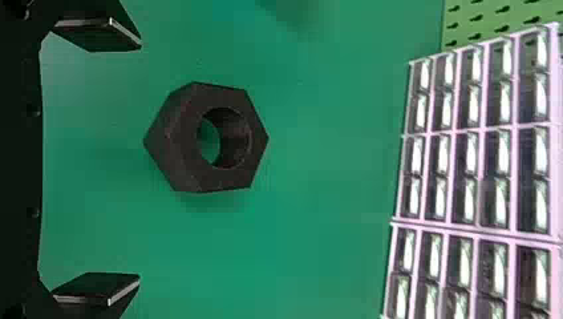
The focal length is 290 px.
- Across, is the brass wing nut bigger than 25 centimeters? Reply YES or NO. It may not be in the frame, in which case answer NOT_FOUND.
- NOT_FOUND
- please estimate depth for the nut
Measure in cm. Use a full sentence. It may not be in the frame, in which case answer NOT_FOUND.
- The z-distance from the camera to the nut is 20.2 centimeters.
